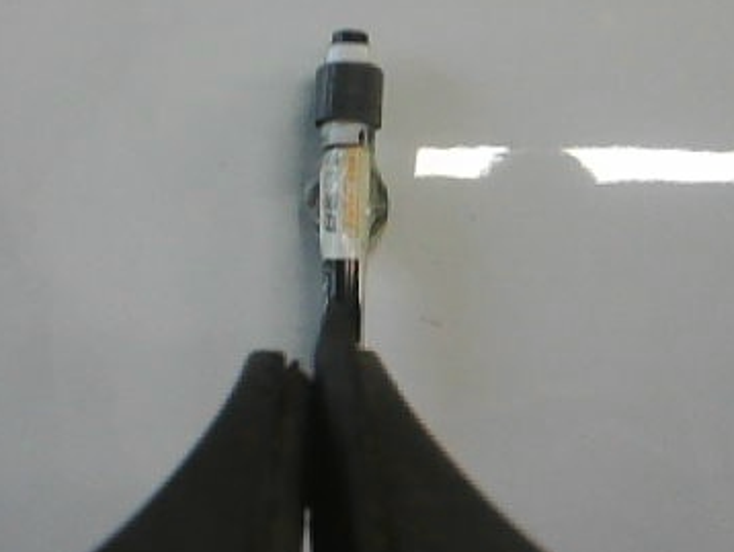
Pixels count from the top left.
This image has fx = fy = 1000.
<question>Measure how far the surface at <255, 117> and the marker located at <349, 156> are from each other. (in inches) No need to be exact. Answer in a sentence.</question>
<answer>In the real scene, the surface at <255, 117> and the marker located at <349, 156> are separated by 2 inches, point to point.</answer>
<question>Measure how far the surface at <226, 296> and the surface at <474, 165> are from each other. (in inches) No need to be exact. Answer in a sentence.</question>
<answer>In the real scene, the surface at <226, 296> and the surface at <474, 165> are separated by 4 inches, point to point.</answer>
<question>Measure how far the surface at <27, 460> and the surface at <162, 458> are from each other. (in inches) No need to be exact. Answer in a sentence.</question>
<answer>In the real scene, the surface at <27, 460> and the surface at <162, 458> are separated by 2 inches, point to point.</answer>
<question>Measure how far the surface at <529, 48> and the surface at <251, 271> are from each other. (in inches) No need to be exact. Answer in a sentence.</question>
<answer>In the real scene, the surface at <529, 48> and the surface at <251, 271> are separated by 5 inches, point to point.</answer>
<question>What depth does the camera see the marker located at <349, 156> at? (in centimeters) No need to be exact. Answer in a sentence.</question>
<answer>The camera sees the marker located at <349, 156> at a depth of 34 centimeters.</answer>
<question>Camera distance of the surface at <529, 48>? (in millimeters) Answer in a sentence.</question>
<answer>In camera coordinates, the surface at <529, 48> has a depth of 366 millimeters.</answer>
